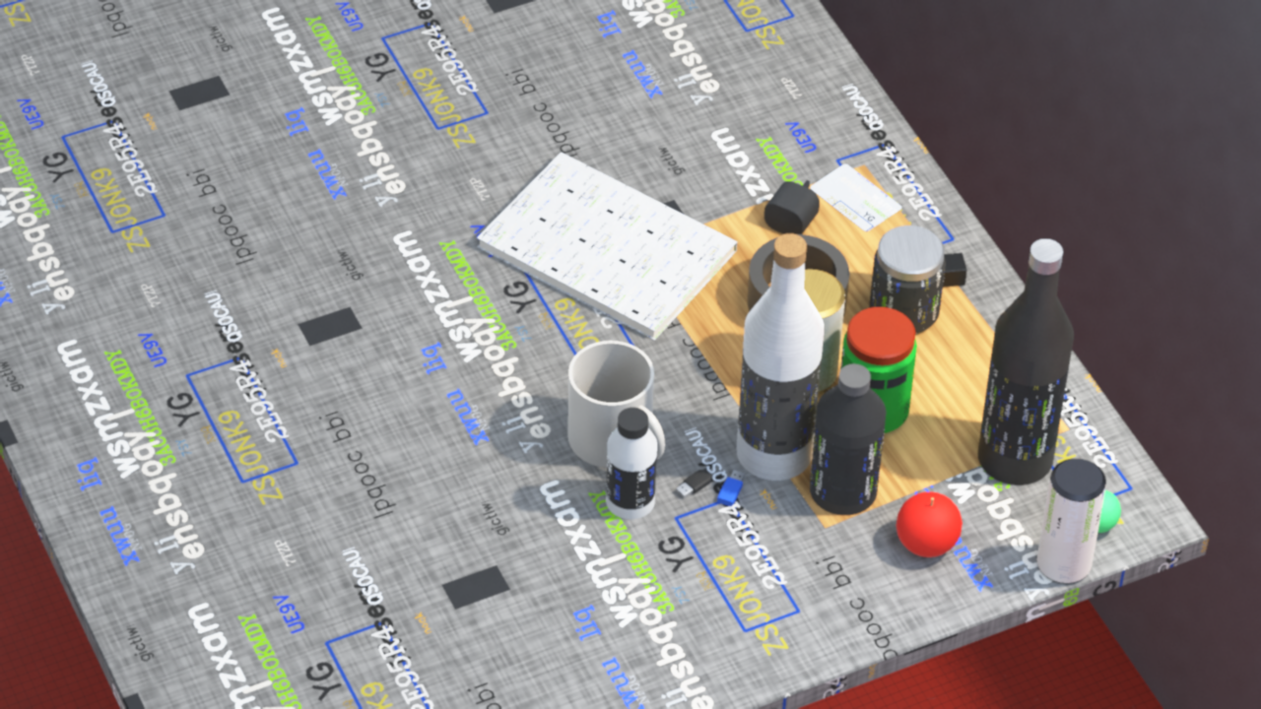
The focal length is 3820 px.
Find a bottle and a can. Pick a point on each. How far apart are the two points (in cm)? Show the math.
Bottle: at (631, 466), depth ≈ 367.8 cm
Can: at (1071, 520), depth ≈ 362.1 cm
Offset in the image plane ≈ 42.0 cm
Depth offset = 367.8 − 362.1 = 5.7 cm
Straight-line distance = √(offset in the image plane² + depth offset²) = √(42.0² + 5.7²) = 42.4 cm
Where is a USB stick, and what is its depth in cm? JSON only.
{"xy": [731, 488], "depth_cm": 375.7}
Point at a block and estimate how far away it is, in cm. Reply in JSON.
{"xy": [955, 270], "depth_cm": 393.3}
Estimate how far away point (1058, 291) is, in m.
4.67
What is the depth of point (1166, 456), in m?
4.53
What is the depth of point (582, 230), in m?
3.97
